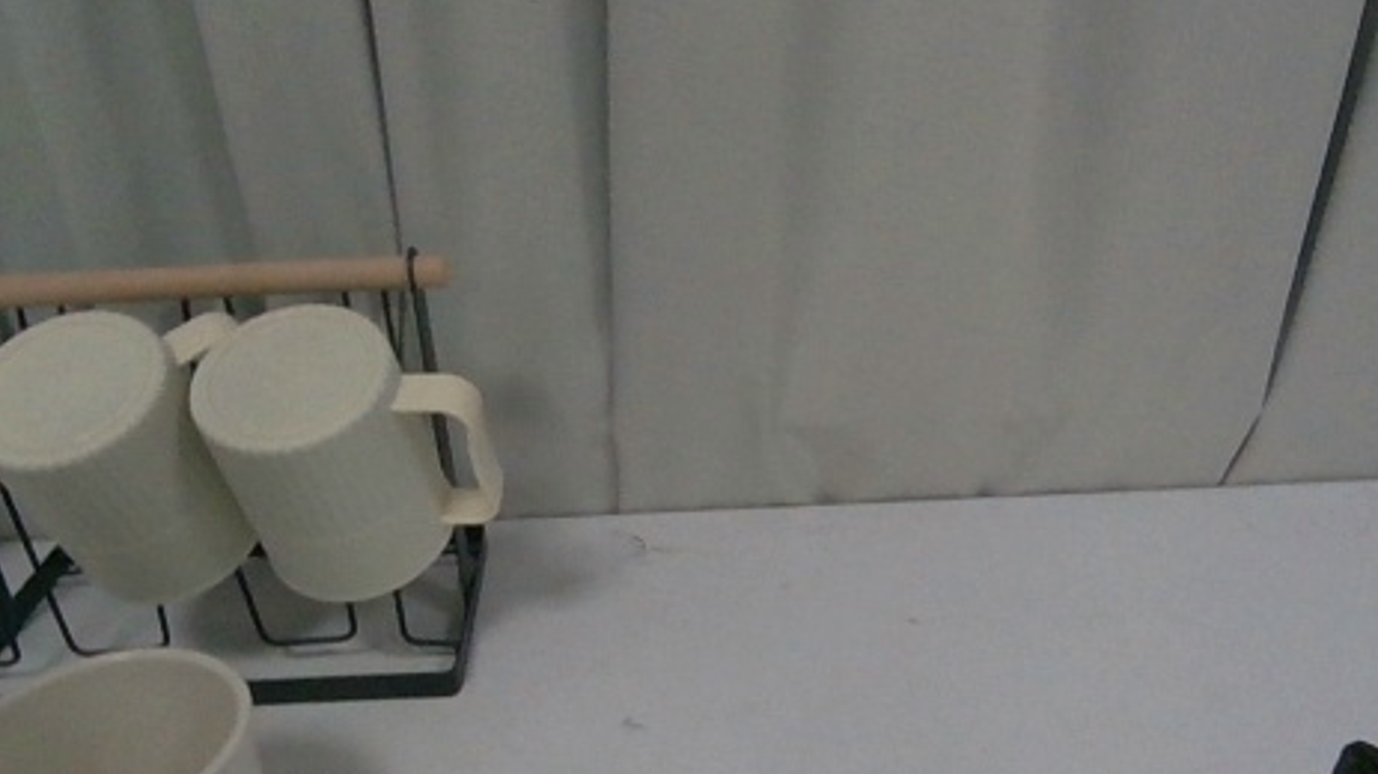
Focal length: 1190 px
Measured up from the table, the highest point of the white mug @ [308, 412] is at 17.2 centimeters.
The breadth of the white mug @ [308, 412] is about 9.4 centimeters.
